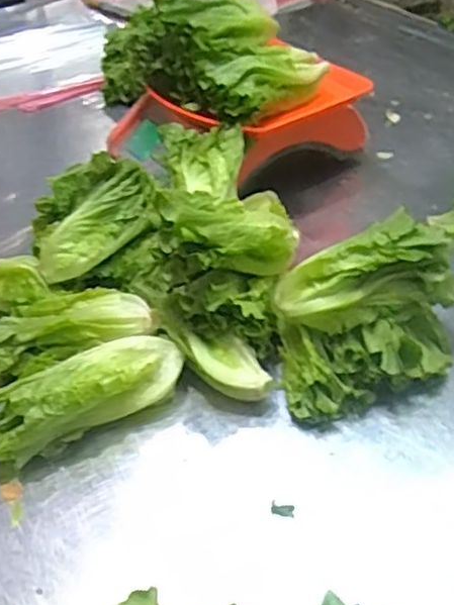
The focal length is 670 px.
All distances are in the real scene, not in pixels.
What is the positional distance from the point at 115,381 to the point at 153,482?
0.094m

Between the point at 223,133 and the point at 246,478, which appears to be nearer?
the point at 246,478

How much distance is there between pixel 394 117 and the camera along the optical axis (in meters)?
1.063

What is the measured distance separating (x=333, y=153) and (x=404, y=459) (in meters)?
0.481

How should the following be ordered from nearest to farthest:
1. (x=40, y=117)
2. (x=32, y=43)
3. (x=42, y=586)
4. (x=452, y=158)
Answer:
(x=42, y=586) → (x=452, y=158) → (x=40, y=117) → (x=32, y=43)

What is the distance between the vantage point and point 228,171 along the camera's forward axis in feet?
2.361

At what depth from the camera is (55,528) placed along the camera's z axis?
544mm

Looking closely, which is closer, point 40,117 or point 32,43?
point 40,117

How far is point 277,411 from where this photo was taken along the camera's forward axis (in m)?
0.620

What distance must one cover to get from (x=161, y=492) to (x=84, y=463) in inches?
3.01

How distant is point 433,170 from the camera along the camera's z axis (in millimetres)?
964

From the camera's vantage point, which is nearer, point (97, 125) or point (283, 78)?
point (283, 78)

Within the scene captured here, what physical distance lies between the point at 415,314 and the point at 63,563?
379mm

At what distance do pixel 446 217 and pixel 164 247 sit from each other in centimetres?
40.2

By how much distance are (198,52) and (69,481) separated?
0.505m

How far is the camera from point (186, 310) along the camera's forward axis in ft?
2.064

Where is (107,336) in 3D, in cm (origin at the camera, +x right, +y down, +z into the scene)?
(-11.3, 3.3, 64.3)

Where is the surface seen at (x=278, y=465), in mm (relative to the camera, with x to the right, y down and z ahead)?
(44, 139, 581)

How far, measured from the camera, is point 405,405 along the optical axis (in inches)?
24.59

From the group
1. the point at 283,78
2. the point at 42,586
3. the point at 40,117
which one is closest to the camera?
the point at 42,586

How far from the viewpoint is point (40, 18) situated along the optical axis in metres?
1.492

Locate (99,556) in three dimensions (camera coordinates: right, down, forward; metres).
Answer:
(-0.098, 0.196, 0.528)

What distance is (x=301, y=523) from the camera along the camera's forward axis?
543mm
